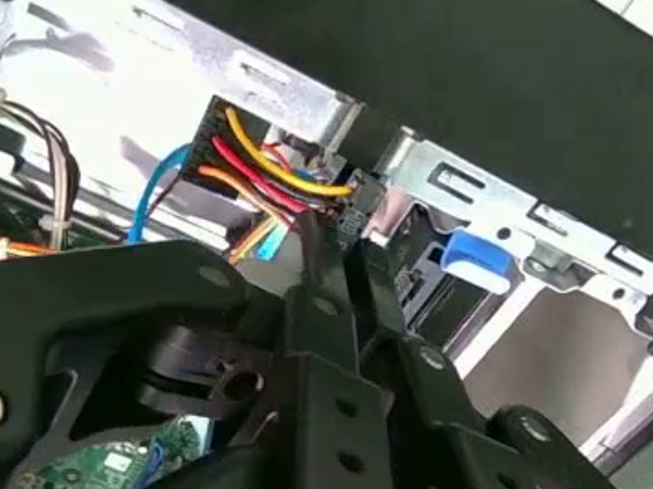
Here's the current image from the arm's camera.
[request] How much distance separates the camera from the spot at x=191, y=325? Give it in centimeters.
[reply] ~10.4 cm
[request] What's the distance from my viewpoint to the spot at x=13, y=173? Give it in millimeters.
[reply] ~318 mm
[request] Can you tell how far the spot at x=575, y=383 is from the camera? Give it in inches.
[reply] ~9.6 in
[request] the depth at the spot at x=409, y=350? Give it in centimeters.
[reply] ~12.8 cm
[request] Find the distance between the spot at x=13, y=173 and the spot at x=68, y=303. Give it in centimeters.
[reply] ~25.6 cm
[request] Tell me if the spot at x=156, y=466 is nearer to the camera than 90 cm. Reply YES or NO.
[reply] YES
